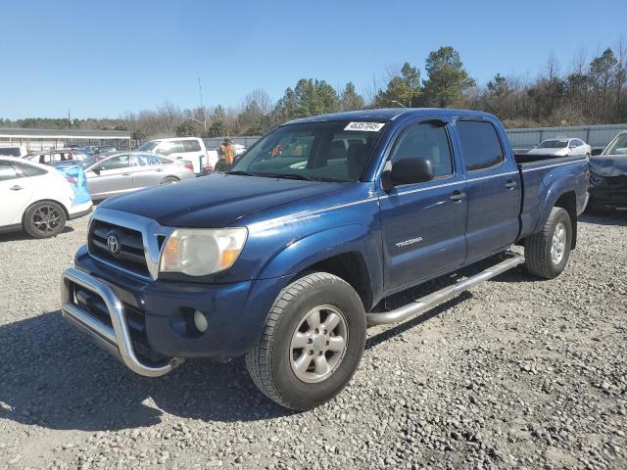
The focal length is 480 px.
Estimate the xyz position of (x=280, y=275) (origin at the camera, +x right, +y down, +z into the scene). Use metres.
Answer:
(-0.19, 0.23, 2.71)

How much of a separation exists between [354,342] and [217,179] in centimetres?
172

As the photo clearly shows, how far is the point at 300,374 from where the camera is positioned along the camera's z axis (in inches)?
115

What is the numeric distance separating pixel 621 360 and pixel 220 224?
316cm

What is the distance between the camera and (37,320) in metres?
4.62

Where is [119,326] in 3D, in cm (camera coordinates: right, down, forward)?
(-111, 52, 275)

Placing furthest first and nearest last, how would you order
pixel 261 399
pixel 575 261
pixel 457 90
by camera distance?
pixel 457 90 → pixel 575 261 → pixel 261 399

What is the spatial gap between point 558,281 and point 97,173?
11.2 m

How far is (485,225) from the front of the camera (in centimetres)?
433

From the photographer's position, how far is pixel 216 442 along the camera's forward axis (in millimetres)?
2789

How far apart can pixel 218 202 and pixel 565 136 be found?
35.5m

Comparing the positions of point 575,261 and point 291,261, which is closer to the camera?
point 291,261

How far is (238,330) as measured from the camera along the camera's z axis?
2.62 meters

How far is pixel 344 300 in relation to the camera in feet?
9.95

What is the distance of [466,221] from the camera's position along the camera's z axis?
408 cm

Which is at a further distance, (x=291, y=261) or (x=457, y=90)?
(x=457, y=90)

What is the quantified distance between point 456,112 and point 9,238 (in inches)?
333

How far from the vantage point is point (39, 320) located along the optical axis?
15.2 feet

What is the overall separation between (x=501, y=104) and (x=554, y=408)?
68105 millimetres

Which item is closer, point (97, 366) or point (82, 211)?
point (97, 366)

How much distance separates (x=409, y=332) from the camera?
4.23 metres

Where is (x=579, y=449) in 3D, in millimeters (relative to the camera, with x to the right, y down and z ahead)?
(1450, 1172, 2623)

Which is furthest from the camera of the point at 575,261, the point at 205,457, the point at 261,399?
the point at 575,261
